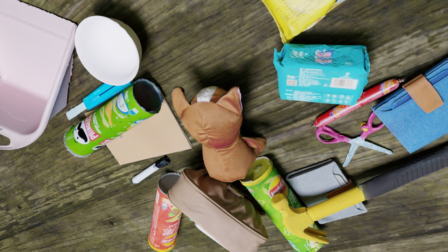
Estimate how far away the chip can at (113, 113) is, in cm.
63.5
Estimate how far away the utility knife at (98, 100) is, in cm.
66.5
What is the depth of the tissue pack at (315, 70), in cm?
47.0
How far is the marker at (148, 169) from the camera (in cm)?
73.6
